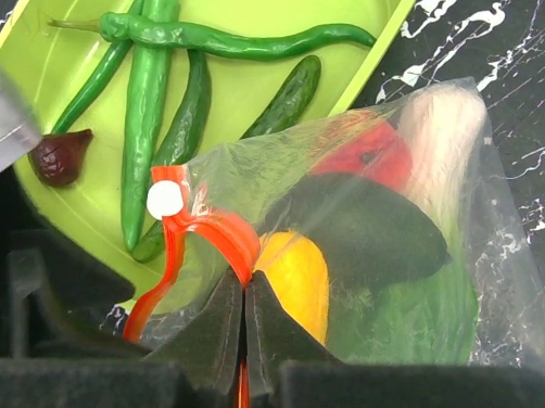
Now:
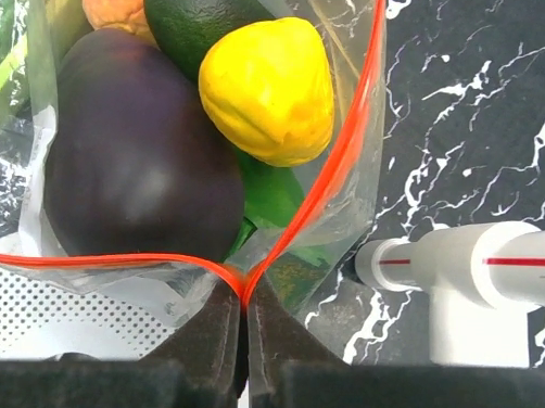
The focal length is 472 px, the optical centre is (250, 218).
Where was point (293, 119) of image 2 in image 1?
hidden
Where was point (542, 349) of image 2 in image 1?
out of view
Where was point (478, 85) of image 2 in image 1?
out of view
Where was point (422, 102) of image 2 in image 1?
out of view
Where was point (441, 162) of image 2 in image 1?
out of view
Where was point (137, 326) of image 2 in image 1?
out of view
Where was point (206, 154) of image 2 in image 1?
hidden
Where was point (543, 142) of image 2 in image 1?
out of view
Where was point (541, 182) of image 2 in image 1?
out of view
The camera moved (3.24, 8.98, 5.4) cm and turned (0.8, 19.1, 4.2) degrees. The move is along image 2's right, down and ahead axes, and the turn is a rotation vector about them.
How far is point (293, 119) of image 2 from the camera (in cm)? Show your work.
In image 1: hidden, so can't triangulate
Depth: about 13.7 cm
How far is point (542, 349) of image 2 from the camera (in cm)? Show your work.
In image 1: out of view, so can't triangulate
Depth: about 34.9 cm
